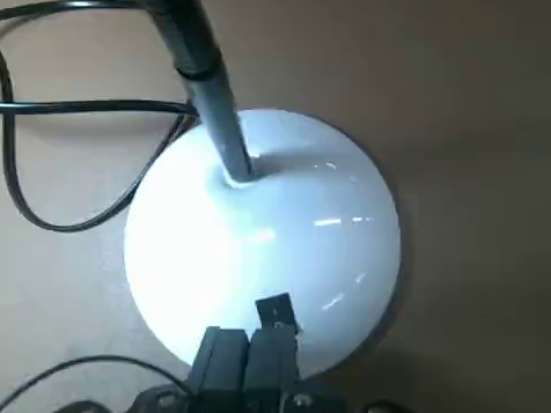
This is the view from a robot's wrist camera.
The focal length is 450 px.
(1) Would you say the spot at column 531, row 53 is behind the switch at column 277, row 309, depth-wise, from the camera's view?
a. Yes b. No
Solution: a.
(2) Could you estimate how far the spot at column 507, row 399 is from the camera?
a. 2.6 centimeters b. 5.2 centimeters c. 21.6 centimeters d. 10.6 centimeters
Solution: c.
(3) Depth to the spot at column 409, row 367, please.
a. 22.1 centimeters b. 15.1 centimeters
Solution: a.
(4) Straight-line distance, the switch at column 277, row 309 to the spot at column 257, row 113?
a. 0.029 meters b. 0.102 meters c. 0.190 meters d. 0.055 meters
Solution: b.
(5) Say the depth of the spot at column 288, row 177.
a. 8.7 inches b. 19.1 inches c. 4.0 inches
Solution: a.
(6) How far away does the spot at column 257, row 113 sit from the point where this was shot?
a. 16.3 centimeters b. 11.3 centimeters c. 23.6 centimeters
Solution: c.
